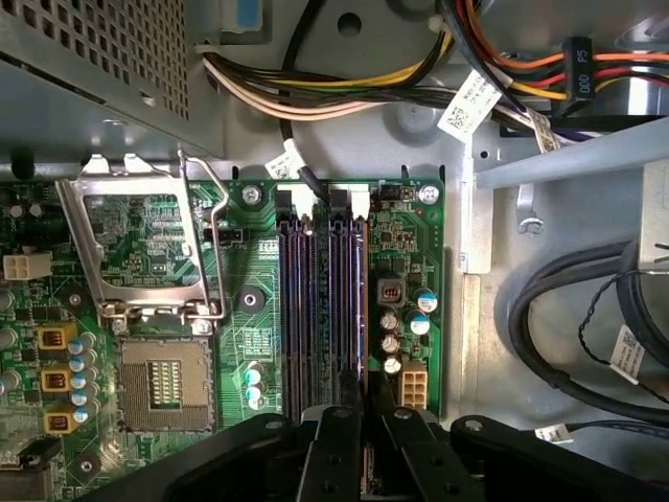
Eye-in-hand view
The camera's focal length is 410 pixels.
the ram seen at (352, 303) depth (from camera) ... 159mm
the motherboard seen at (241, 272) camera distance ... 172mm
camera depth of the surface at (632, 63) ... 146mm
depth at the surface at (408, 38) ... 172mm
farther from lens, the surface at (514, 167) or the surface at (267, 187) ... The surface at (267, 187)
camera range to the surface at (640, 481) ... 79mm
